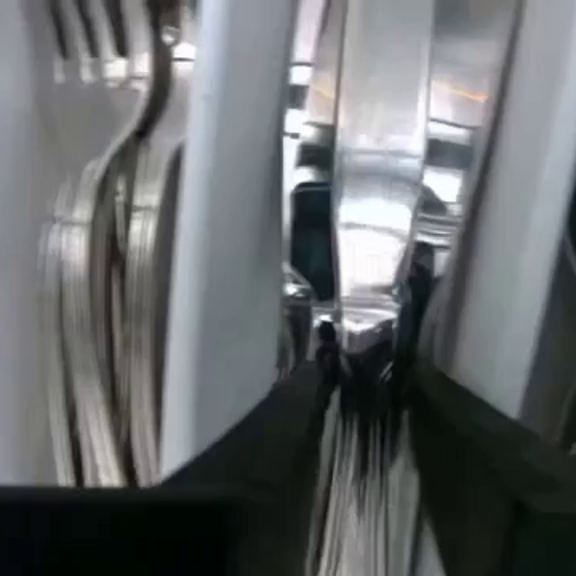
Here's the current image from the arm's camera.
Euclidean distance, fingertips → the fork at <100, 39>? 3.6 in
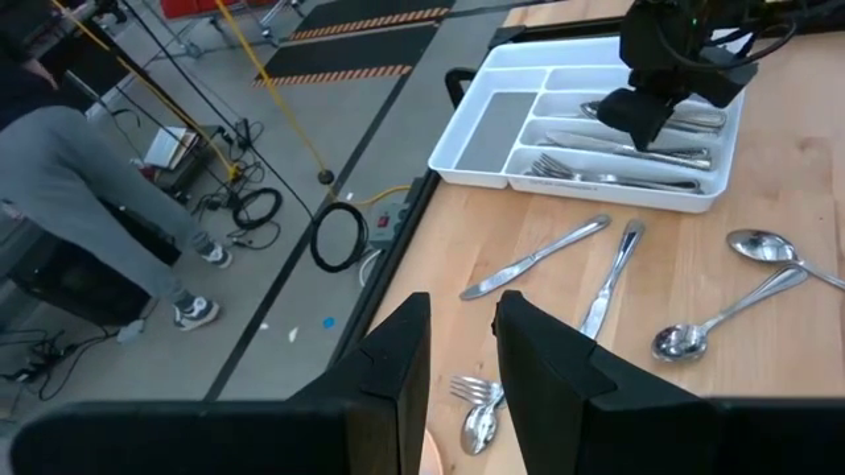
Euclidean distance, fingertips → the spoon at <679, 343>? 15.7 in
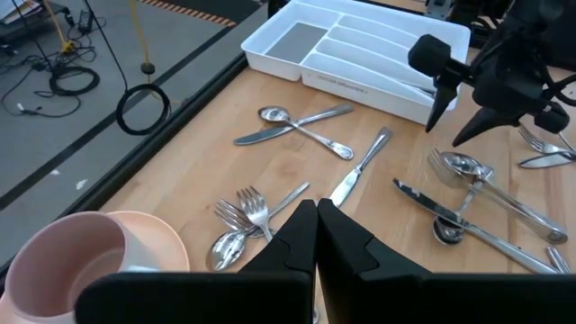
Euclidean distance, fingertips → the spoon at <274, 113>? 15.6 in
